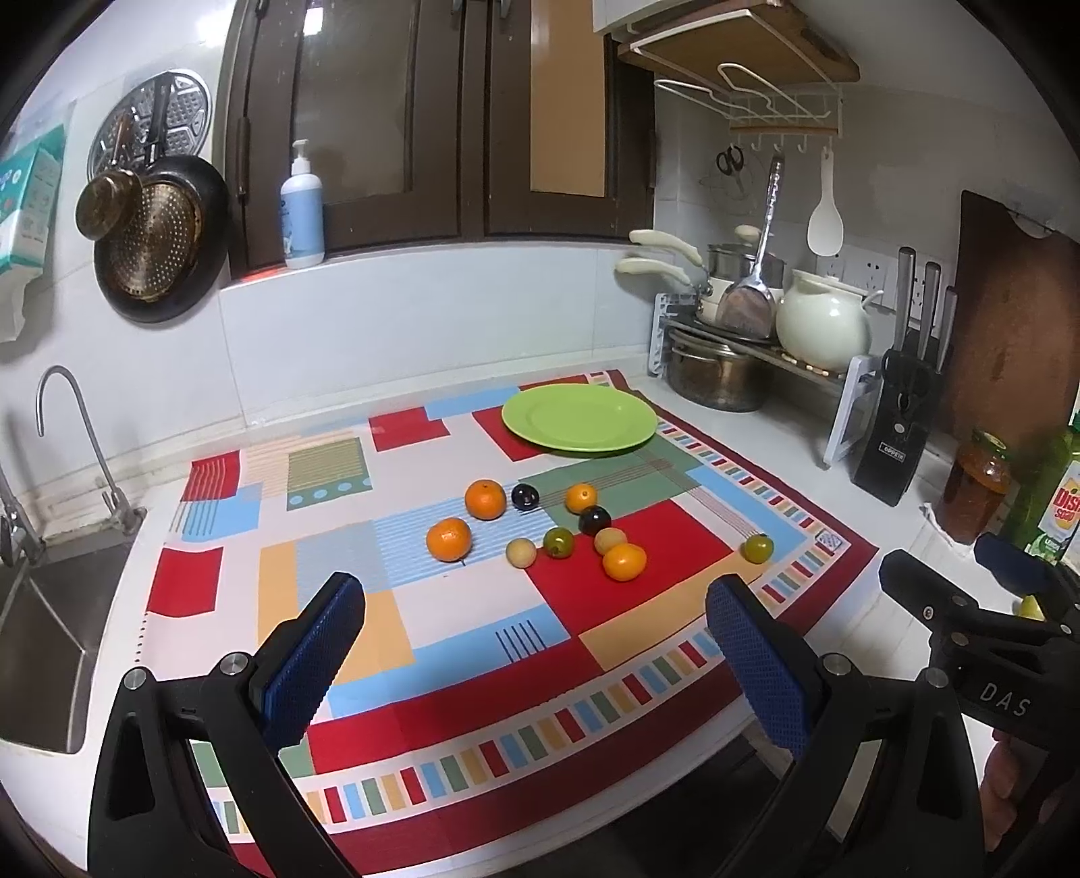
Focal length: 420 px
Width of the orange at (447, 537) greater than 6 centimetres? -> no
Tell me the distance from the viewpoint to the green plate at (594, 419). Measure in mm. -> Its depth is about 599 millimetres.
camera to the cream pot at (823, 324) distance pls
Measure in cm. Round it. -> Its depth is about 43 centimetres.
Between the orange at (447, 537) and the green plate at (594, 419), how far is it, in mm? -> Just about 329 millimetres.
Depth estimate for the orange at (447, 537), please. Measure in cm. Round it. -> 34 centimetres or so.
